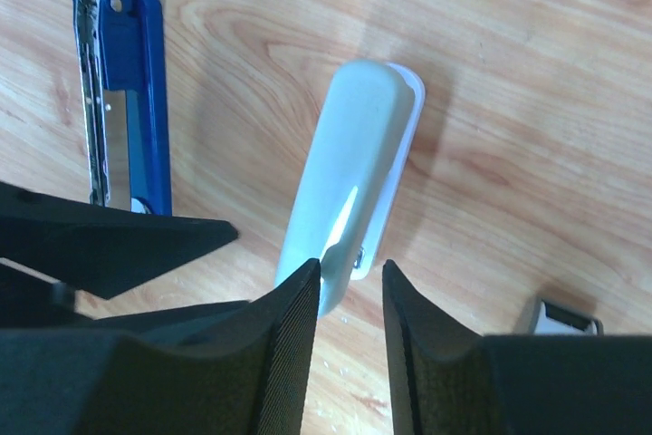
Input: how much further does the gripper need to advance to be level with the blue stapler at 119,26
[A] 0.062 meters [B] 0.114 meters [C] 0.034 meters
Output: [B]
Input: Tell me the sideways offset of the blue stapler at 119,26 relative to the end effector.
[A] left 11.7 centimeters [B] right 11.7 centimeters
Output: [A]
